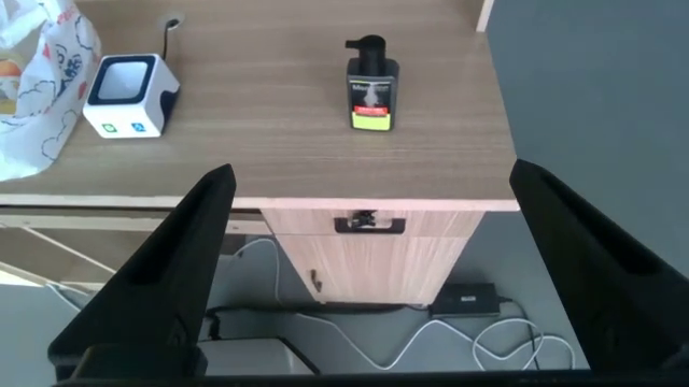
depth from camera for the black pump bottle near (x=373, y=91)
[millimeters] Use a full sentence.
Along the camera's viewing axis, the black pump bottle near (x=373, y=91) is 437 mm out.
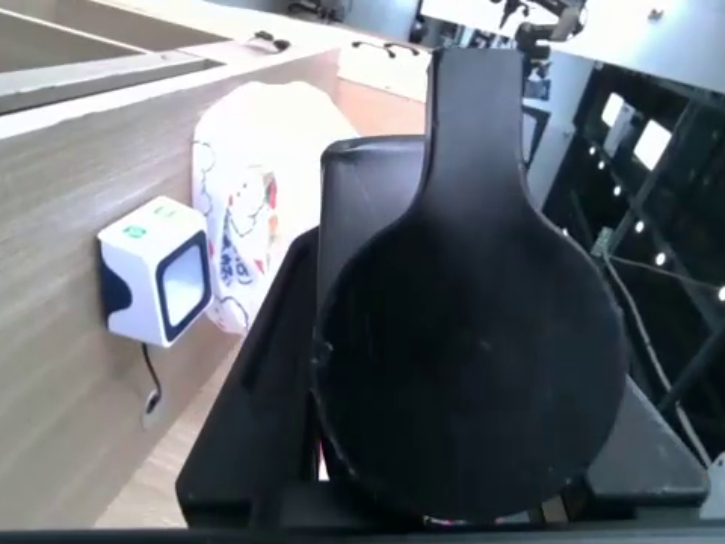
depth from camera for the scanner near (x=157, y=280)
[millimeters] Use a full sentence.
Along the camera's viewing axis, the scanner near (x=157, y=280) is 427 mm out.
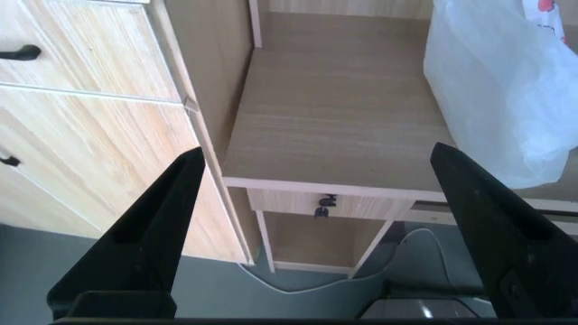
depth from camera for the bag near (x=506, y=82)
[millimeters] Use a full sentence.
Along the camera's viewing axis, the bag near (x=506, y=82) is 366 mm out.
